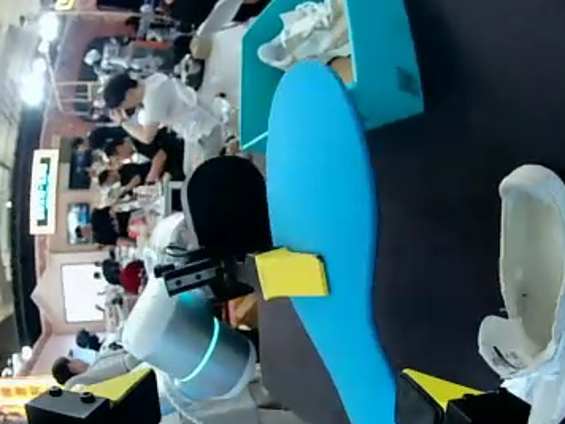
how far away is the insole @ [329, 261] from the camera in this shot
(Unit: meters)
I'd estimate 0.17 metres.
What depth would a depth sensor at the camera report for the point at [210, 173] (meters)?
Approximately 0.26 metres.
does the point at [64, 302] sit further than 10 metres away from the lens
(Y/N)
N
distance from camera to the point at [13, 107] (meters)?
Somewhere near 4.92 metres.
